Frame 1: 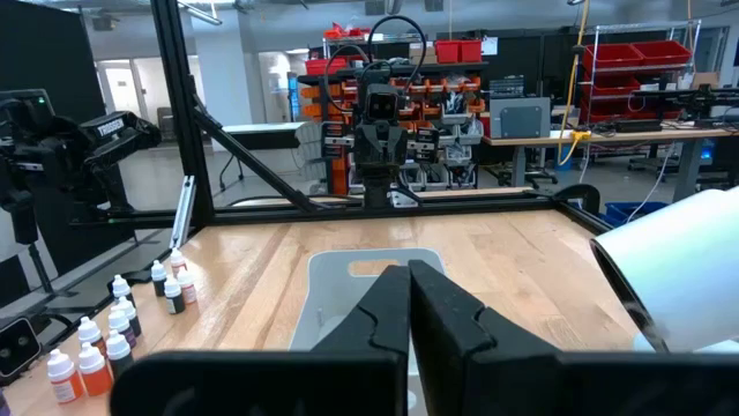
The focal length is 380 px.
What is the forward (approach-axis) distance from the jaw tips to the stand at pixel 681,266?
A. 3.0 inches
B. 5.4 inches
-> B
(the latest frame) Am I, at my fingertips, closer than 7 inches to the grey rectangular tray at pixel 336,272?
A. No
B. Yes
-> A
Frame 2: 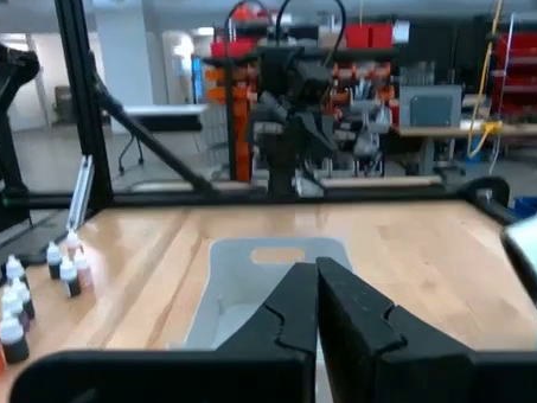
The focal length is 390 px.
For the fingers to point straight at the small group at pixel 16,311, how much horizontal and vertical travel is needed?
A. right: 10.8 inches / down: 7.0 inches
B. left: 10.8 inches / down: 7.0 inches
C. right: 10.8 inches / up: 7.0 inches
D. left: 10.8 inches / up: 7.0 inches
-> B
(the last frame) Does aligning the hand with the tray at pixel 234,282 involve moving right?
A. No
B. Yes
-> A
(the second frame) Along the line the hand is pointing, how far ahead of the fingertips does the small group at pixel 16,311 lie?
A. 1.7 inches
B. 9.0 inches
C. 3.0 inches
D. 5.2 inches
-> B
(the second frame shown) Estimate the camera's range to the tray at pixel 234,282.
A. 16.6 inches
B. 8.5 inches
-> A
